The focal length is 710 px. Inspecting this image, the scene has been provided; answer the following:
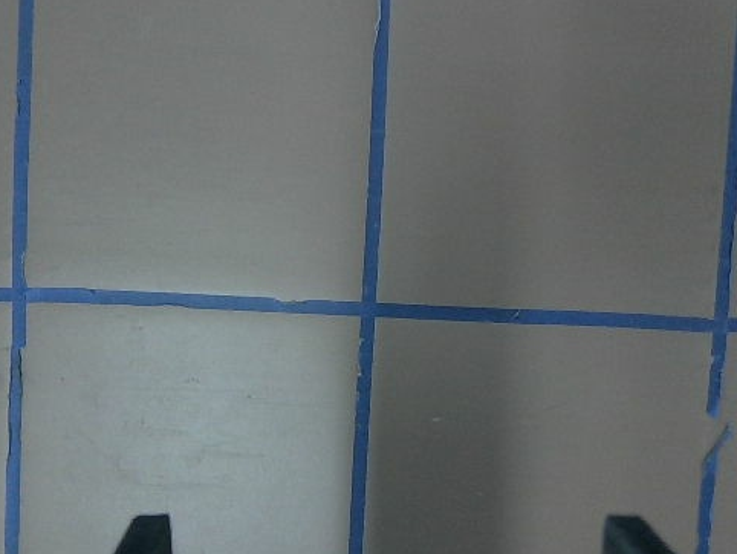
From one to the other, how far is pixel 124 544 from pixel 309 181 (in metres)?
0.370

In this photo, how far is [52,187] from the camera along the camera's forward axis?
0.472 m

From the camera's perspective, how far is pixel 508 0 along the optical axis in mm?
481

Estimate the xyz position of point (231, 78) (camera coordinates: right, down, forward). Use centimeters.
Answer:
(-9.2, -13.4, 47.4)

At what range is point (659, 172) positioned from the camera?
492 millimetres

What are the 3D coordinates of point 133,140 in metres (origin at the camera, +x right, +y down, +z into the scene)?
(-0.159, -0.093, 0.473)

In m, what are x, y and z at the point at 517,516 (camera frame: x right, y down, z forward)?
(0.103, 0.166, 0.499)

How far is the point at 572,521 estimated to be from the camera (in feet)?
1.642

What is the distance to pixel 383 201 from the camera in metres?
0.484

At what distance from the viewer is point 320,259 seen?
48.3 centimetres

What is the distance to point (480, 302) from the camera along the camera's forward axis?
1.609ft

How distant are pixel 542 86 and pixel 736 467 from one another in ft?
0.965

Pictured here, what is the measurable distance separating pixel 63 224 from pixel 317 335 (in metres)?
0.189

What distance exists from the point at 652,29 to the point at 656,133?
69mm

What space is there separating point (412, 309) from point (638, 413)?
17.1cm

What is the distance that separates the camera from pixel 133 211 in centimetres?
47.5

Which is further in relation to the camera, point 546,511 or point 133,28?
point 546,511

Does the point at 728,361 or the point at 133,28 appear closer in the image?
the point at 133,28

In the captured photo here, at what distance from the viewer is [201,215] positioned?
478 millimetres

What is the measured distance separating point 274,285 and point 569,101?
0.770 feet
